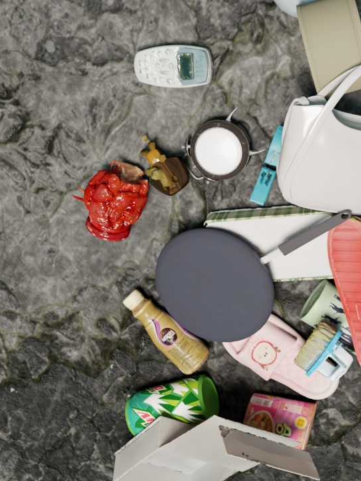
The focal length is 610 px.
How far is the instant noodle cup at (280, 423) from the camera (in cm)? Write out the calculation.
Edges: (246, 409), (312, 426)
Physical size ≈ 11.6 cm
Size in pixels = sqrt((312 - 246)^2 + (426 - 409)^2) = 68 px
Distance = focal length * physical size / size in pixels = 610 * 11.6 / 68 = 104.1 cm
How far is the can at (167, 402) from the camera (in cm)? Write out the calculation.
Edges: (124, 415), (217, 395)
Physical size ≈ 16.4 cm
Size in pixels = sqrt((217 - 124)^2 + (415 - 395)^2) = 95 px
Distance = focal length * physical size / size in pixels = 610 * 16.4 / 95 = 105.3 cm
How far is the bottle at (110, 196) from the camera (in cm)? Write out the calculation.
Edges: (88, 231), (147, 180)
Physical size ≈ 12.0 cm
Size in pixels = sqrt((147 - 88)^2 + (231 - 180)^2) = 78 px
Distance = focal length * physical size / size in pixels = 610 * 12.0 / 78 = 93.8 cm
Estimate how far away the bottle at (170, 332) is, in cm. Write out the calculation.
Edges: (128, 295), (201, 366)
Physical size ≈ 17.0 cm
Size in pixels = sqrt((201 - 128)^2 + (366 - 295)^2) = 102 px
Distance = focal length * physical size / size in pixels = 610 * 17.0 / 102 = 101.7 cm
